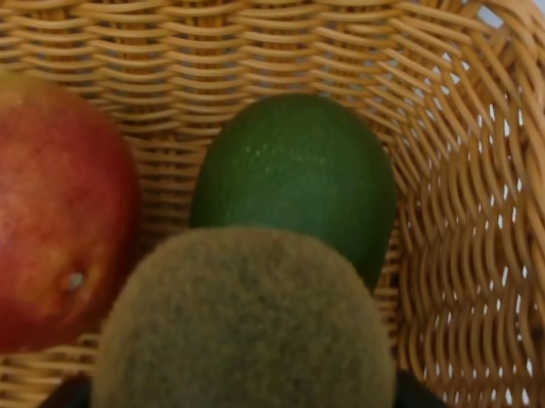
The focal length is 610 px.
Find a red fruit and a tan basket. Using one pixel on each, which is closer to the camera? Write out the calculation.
Red fruit: pixel (14, 179), depth ~ 13.8 cm
Tan basket: pixel (446, 84), depth ~ 18.5 cm
Compare the depths: 13.8 < 18.5
Closer: red fruit
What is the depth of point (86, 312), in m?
0.15
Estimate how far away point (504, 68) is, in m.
0.17
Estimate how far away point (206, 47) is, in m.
0.19
